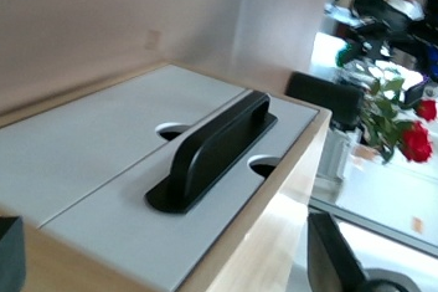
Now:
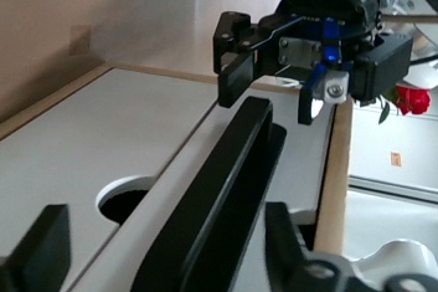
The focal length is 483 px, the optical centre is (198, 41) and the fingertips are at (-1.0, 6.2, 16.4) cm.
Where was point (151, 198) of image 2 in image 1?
[187, 132]
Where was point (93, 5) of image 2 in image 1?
[164, 17]
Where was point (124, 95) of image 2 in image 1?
[178, 80]
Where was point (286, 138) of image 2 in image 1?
[277, 124]
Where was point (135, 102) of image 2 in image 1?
[184, 86]
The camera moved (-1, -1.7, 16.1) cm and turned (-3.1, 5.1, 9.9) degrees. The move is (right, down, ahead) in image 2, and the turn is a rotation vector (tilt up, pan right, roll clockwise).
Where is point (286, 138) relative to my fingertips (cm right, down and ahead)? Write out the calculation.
Same point in image 1: (277, 124)
Lens distortion: small
Corrected for the turn = (277, 124) rotated by (3.1, -5.1, -9.9) degrees = (244, 86)
Disparity in y = 86 - 138 = -52 px
Pixels from centre = 86 - 41 = 45 px
Depth = (focal length * move down - pixels from centre * move ahead) / disparity = (483 * (-1.7) - 45 * 16.1) / (-52) = (-821.1 - 724.5) / (-52) = -1545.6 / (-52) = 29.7 cm
Right of the camera = (x - centre x) * depth / focal length = (286 - 198) * 29.7 / 483 = 5.4 cm
Down from the camera = (y - centre y) * depth / focal length = (138 - 41) * 29.7 / 483 = 6.0 cm
From the fingertips = (right, down, depth) - fingertips = (5.4, 6.0, 29.7) - (-1.0, 6.2, 16.4) = (6.4, -0.2, 13.3) cm
Would closing now pinch that exact spot? no
